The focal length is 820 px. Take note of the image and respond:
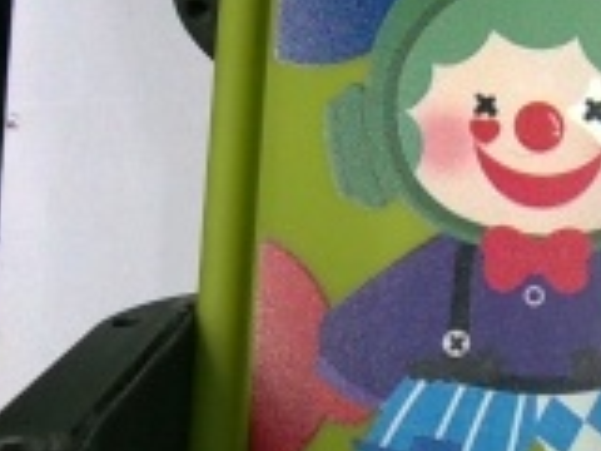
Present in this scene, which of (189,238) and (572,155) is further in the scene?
(189,238)

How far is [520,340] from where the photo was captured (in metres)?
0.082

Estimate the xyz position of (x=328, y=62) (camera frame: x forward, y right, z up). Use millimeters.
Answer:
(90, 3, 18)

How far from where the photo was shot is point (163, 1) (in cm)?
19.2

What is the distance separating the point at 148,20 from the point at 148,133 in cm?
2.7

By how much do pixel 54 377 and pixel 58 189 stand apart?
0.372 ft

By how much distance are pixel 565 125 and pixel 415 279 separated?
0.023 meters

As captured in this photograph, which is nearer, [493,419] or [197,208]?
[493,419]

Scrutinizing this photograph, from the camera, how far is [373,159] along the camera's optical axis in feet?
0.288

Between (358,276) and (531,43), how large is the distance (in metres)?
0.031

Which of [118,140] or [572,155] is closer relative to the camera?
[572,155]

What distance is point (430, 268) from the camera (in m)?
0.085

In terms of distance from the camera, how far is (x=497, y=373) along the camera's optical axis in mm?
82

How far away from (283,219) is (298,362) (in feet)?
0.050

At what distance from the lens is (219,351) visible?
8.6 centimetres

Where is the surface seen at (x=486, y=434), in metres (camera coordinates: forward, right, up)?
(0.081, 0.019, -0.021)

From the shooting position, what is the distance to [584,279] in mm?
82

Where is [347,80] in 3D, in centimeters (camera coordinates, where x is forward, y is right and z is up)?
(9.0, 0.5, 1.6)

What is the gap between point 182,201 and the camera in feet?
0.587

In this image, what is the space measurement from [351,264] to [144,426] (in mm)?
26

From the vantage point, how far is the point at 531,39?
0.087m
